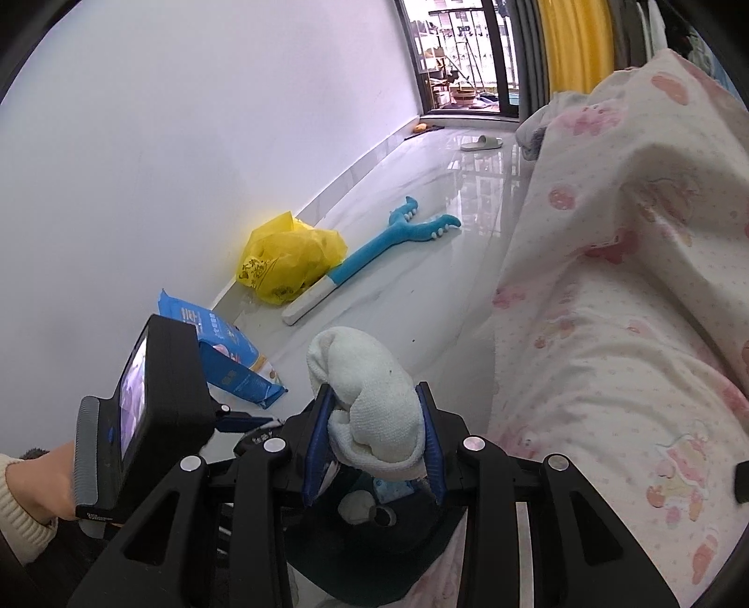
> If this photo were rotated 90 degrees clockwise, would the slipper be below or above the blue packet near (220, 346)?
Below
> Is less or more of the blue packet near (220, 346) found on the photo's left half than on its right half?
More
